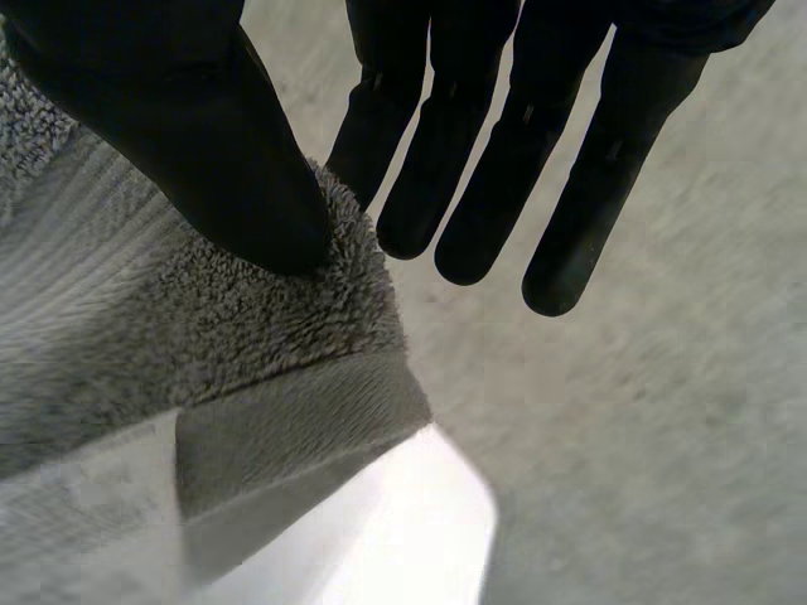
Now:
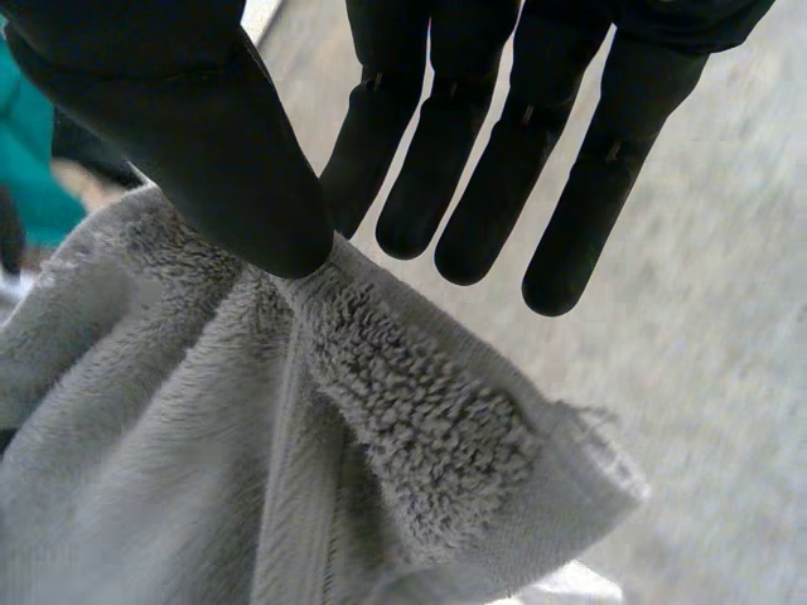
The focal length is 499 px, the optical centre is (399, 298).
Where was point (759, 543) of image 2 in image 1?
hidden
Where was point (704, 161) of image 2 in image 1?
out of view
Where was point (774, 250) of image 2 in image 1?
out of view
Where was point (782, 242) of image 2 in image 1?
out of view
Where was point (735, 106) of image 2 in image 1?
out of view
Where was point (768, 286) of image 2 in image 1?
out of view
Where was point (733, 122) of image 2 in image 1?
out of view
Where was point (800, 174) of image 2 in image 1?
out of view
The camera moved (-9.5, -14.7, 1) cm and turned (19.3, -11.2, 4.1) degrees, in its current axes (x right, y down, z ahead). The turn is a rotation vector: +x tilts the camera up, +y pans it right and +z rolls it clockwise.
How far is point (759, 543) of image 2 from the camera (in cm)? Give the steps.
Same point in image 1: hidden, so can't triangulate
Depth ≈ 48.1 cm
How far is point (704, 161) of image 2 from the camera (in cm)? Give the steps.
Same point in image 1: out of view, so can't triangulate
Depth ≈ 52.2 cm
